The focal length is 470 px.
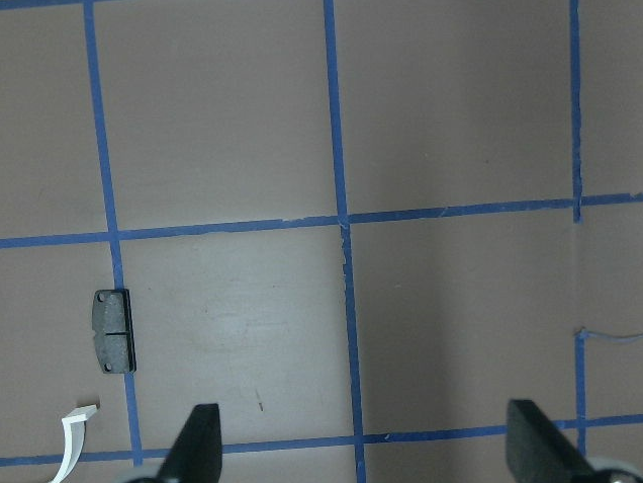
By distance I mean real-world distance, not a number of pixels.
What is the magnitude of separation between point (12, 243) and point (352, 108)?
380 mm

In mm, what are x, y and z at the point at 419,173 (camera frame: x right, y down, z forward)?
(100, -70, 481)

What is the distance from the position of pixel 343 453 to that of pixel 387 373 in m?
0.101

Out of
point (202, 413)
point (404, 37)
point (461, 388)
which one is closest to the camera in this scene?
point (202, 413)

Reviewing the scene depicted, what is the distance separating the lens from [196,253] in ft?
1.608

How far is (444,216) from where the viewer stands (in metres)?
0.485

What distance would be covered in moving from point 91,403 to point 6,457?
115mm

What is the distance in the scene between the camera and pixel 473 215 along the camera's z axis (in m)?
0.485

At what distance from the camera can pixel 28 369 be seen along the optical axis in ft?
1.649

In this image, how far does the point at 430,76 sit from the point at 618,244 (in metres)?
0.263

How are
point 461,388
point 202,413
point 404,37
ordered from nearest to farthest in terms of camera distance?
1. point 202,413
2. point 404,37
3. point 461,388

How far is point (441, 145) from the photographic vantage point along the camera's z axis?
1.571 feet

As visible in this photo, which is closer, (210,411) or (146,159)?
(210,411)

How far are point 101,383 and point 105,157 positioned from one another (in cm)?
23.9

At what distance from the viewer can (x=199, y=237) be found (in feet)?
1.603

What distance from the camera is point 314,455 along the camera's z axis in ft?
1.669

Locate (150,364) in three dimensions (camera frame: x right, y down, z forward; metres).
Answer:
(-0.183, 0.131, 0.501)

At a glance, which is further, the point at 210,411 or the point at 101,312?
the point at 101,312

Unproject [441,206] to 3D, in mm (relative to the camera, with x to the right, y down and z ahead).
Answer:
(124, -37, 484)

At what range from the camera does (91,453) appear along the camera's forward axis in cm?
51.0

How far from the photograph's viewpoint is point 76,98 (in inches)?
18.76

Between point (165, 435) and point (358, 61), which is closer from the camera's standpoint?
point (358, 61)

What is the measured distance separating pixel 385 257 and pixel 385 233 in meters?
0.025
